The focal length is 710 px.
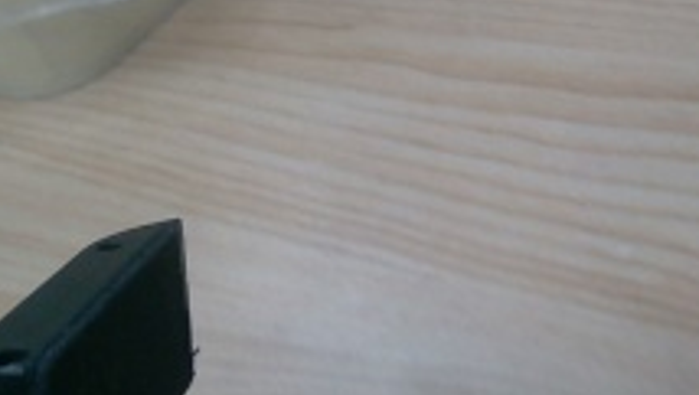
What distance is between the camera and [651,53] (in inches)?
7.36

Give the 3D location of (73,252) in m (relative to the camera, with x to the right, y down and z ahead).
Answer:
(-0.067, 0.014, 0.177)

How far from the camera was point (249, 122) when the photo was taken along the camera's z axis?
7.89 inches

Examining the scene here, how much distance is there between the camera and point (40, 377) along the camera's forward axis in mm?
64

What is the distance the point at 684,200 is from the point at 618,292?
2.9 cm

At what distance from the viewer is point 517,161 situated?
0.168 m

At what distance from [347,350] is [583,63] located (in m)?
0.104

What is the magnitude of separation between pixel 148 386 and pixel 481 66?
140 millimetres

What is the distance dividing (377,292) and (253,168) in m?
0.055

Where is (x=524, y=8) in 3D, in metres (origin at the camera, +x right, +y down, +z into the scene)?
(0.053, -0.057, 0.213)

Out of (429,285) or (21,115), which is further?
(21,115)

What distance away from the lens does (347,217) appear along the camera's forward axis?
167 millimetres

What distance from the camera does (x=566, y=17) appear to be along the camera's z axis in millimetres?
206

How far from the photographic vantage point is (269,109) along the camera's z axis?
0.203 m

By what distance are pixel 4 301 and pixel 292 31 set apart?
4.57 inches

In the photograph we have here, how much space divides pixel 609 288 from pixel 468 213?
0.036m

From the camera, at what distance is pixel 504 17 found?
0.695 ft

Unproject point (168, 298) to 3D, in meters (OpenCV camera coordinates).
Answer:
(-0.023, 0.013, 0.093)

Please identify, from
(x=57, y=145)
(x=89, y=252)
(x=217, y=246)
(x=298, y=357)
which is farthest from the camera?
(x=57, y=145)

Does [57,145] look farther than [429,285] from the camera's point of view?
Yes

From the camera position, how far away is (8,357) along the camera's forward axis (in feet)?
0.219

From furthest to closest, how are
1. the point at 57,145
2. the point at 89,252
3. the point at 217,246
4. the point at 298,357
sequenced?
the point at 57,145 → the point at 217,246 → the point at 298,357 → the point at 89,252

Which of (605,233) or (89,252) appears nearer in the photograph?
(89,252)
